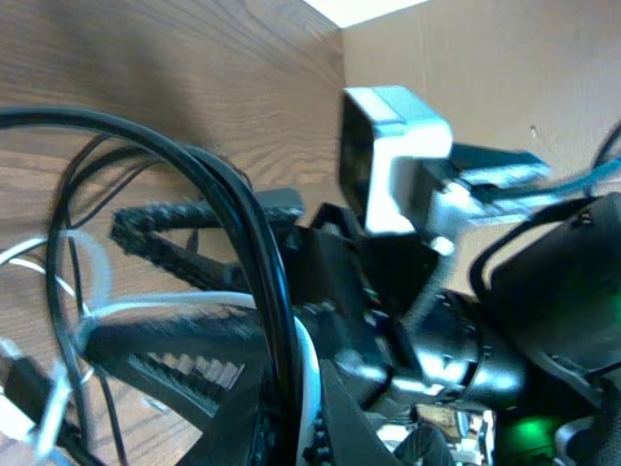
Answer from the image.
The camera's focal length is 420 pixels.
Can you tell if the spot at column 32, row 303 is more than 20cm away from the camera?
Yep.

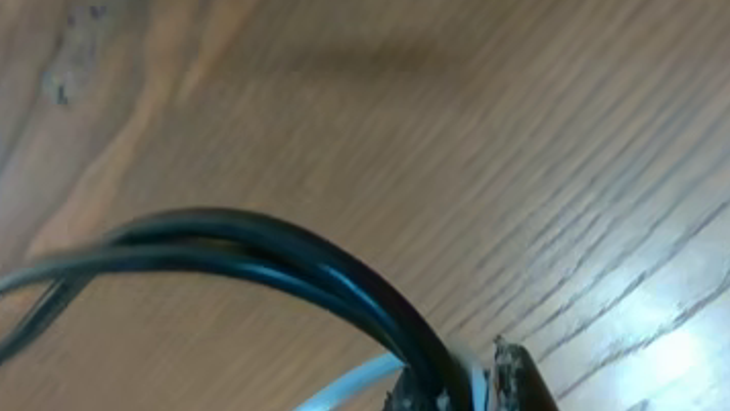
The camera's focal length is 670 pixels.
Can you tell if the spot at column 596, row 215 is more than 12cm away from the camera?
Yep.

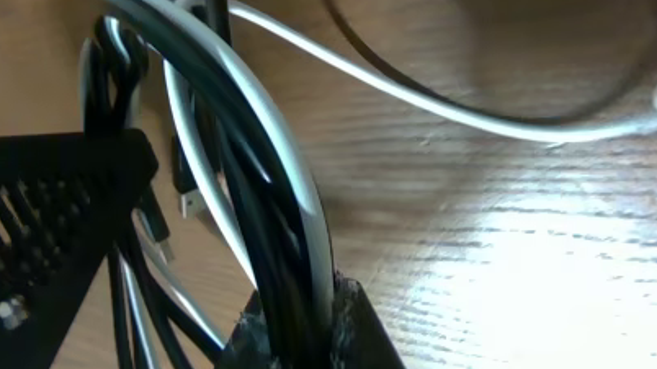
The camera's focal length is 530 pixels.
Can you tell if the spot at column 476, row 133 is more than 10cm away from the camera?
Yep.

